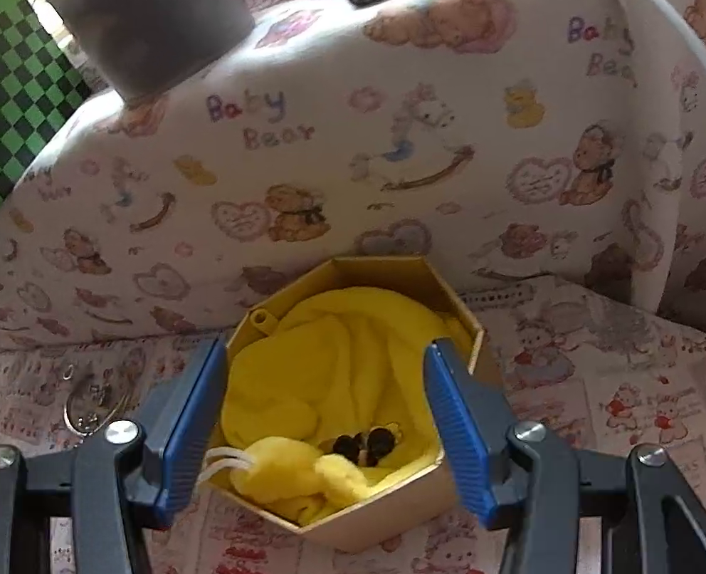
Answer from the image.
Quick one: depth of the gold hexagonal box at (366, 528)? (in cm) A rough figure will do.

13 cm

Could you estimate how far pixel (545, 183) is from the camera? (in cm) A rough figure will do.

16 cm

I'd like the distance from the camera to the padded bear-print ridge at (472, 154). (in cm) A rough figure will do.

15 cm

